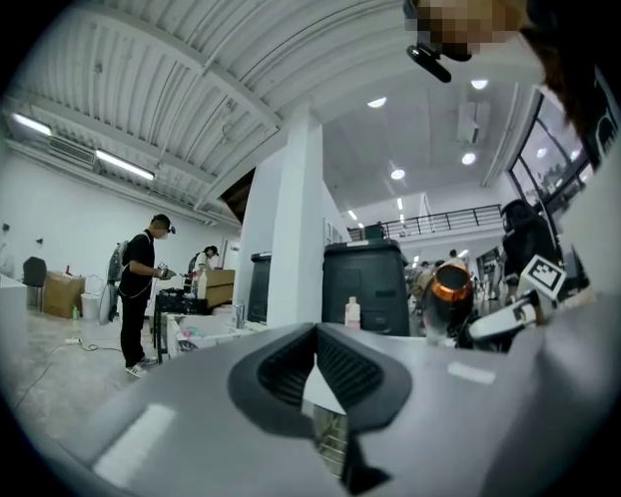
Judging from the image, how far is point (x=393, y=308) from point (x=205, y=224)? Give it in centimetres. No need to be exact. 448 centimetres
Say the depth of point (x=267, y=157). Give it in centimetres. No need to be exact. 180 centimetres
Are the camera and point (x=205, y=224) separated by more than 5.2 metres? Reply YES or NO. NO
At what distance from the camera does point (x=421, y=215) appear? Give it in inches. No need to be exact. 198 inches
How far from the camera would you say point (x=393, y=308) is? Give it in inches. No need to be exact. 30 inches
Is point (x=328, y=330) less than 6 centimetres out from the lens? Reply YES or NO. NO
